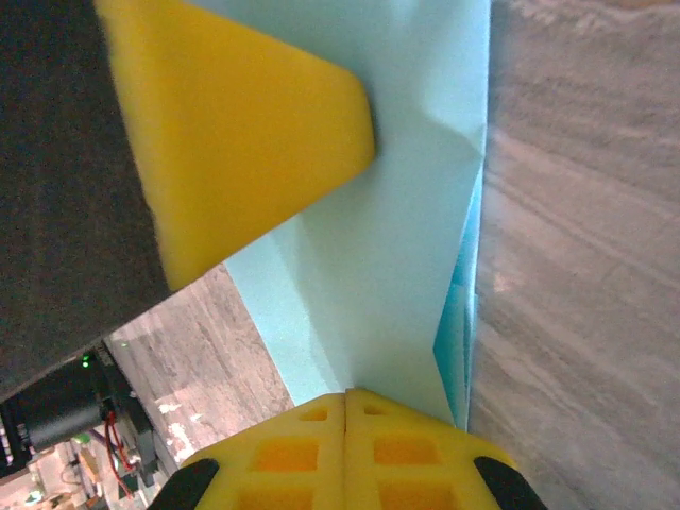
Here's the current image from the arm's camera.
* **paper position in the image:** column 393, row 266
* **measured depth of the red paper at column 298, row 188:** No red paper visible.
